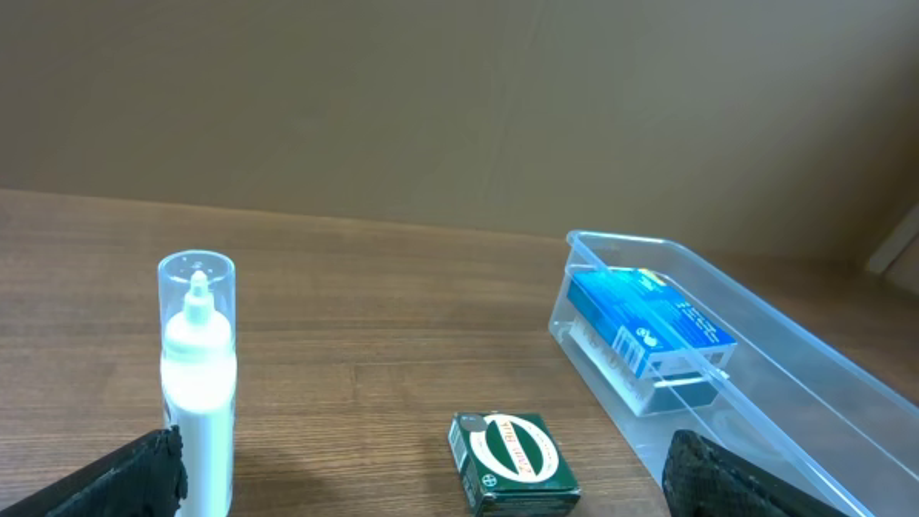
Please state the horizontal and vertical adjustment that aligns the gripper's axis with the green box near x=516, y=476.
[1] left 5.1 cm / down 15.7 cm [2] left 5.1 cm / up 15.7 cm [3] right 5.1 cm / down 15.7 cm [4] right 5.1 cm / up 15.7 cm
3
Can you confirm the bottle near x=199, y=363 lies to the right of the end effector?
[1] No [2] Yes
1
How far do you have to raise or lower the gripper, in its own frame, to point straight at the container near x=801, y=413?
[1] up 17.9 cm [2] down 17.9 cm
2
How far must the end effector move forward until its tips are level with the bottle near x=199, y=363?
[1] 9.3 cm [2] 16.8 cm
1
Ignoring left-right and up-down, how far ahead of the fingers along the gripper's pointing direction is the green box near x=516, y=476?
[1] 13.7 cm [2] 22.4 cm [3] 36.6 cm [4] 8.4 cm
1
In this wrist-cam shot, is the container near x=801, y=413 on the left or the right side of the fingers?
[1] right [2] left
1
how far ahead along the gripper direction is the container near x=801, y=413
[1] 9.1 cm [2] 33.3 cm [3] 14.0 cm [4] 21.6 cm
4
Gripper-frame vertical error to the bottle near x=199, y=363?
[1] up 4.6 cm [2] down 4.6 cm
2
